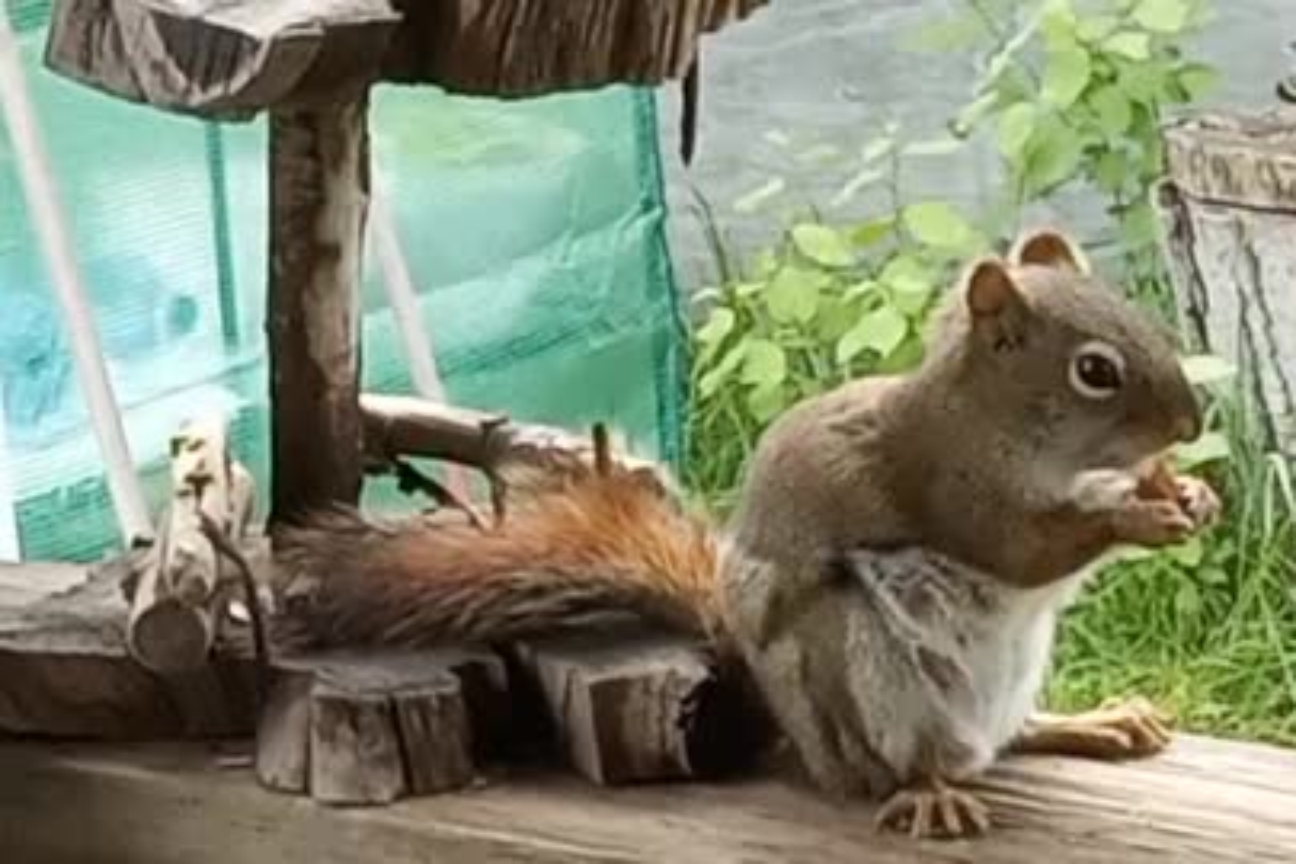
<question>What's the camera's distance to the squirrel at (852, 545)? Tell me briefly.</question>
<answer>Its depth is about 1.57 m.</answer>
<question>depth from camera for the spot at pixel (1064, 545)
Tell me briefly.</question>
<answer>The spot at pixel (1064, 545) sits about 1.55 m away.</answer>
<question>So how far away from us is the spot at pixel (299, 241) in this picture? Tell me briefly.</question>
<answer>The camera is 1.62 m from the spot at pixel (299, 241).</answer>
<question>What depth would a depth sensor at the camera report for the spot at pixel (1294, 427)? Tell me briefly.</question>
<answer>About 2.08 m from the camera.</answer>
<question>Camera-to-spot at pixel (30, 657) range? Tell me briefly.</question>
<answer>1.67 m, roughly.</answer>
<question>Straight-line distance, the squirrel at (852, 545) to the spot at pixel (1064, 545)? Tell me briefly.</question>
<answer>0.06 m or so.</answer>
